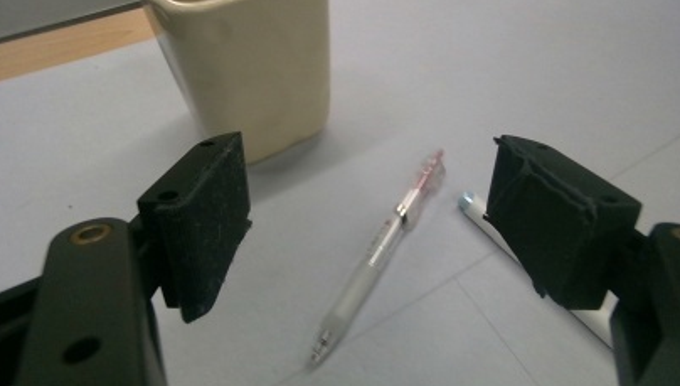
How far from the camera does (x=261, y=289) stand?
190mm

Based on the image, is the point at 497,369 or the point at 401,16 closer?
the point at 497,369

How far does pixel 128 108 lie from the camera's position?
0.266 meters

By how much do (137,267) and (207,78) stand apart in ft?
0.417

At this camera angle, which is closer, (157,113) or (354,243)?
(354,243)

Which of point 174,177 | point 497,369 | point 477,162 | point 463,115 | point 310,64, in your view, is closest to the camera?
point 174,177

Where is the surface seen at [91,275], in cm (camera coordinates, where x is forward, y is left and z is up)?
(6.2, 4.2, -1.4)

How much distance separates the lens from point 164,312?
0.601ft

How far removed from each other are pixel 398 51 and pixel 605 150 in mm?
171

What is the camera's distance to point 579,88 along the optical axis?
0.279 metres

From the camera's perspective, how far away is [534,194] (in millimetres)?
90

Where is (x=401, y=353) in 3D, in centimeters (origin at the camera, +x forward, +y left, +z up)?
(17.2, -2.9, -7.6)

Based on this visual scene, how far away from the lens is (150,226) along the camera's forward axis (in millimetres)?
75

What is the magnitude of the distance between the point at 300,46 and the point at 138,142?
0.138 meters

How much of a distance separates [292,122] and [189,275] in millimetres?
155

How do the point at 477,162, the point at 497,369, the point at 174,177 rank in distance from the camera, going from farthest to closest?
the point at 477,162 → the point at 497,369 → the point at 174,177

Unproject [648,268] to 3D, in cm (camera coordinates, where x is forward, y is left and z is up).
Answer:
(6.8, -5.9, -1.4)

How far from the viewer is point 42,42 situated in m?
0.350

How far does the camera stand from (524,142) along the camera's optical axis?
0.331 ft

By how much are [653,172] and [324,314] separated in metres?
0.231

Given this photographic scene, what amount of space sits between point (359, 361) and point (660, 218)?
0.650ft

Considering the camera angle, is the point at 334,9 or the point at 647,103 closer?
the point at 647,103

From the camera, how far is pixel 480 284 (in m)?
0.192
